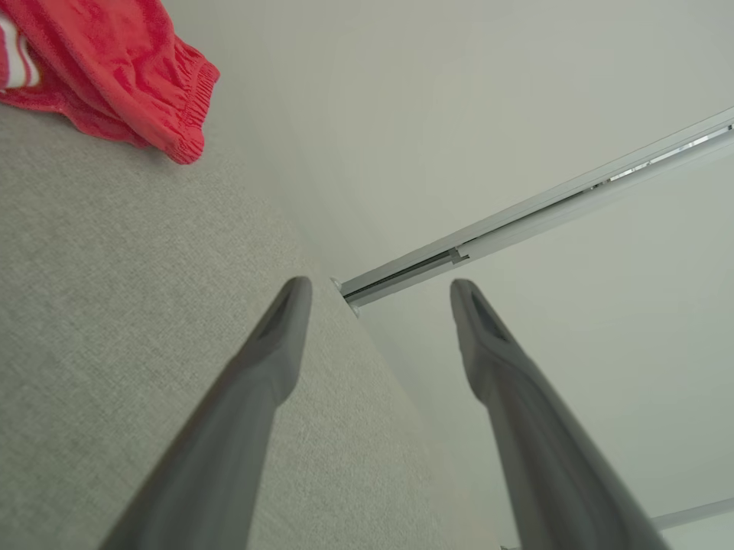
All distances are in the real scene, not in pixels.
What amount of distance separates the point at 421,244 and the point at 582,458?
676 millimetres

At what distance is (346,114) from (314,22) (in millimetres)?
142

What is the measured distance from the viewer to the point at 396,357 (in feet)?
2.827

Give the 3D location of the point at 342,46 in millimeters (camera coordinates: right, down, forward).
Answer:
(-39, -361, 579)

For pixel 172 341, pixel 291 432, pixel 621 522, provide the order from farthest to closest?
pixel 291 432
pixel 172 341
pixel 621 522

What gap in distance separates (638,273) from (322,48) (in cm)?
72.1

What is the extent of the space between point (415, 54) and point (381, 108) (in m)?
0.097

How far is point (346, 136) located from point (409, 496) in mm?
540

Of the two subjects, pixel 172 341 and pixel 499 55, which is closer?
pixel 172 341

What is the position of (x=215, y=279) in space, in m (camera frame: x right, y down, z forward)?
(-0.103, 0.003, 0.263)

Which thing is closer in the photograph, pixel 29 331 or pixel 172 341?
pixel 29 331

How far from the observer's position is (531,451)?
0.201 feet

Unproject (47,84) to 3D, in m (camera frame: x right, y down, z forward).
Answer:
(-0.163, -0.098, 0.190)

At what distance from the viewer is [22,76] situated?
17.1cm

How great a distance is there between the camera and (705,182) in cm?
61.4

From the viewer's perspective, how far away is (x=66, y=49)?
179 millimetres

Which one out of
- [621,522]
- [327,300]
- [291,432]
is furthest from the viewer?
[327,300]

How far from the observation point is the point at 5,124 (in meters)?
0.178

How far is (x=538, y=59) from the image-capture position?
0.556 m

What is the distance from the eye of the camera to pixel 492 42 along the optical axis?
1.815 ft

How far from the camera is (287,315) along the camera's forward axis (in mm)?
91

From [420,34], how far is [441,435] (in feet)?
2.910
